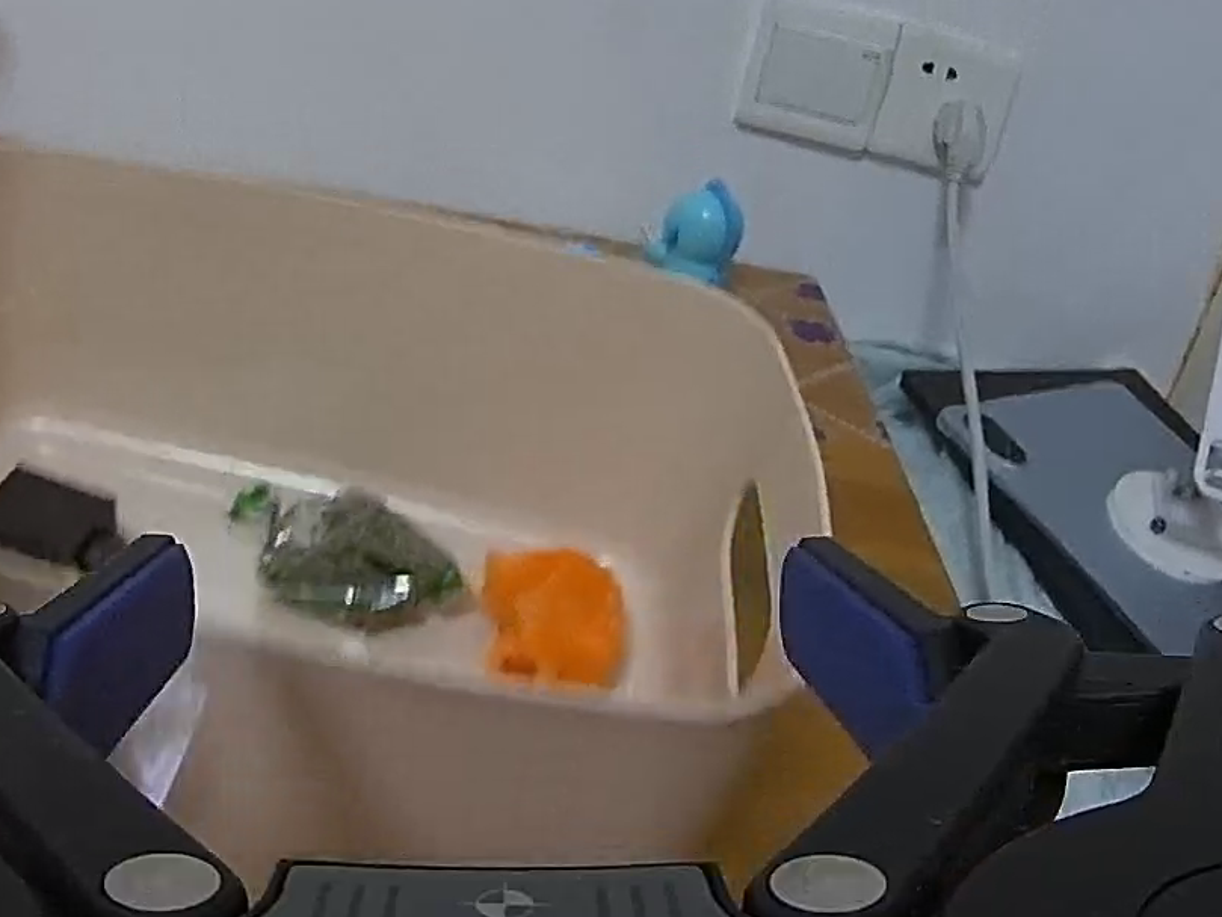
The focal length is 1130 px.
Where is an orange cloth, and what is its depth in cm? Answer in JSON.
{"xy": [556, 612], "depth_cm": 35.7}
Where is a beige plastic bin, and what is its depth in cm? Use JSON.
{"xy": [360, 292], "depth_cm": 39.0}
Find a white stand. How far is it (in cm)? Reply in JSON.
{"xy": [1175, 518], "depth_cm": 56.8}
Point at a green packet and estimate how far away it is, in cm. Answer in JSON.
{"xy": [360, 559], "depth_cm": 35.7}
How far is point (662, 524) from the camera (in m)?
0.388
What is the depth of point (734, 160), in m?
0.694
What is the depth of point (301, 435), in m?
0.415
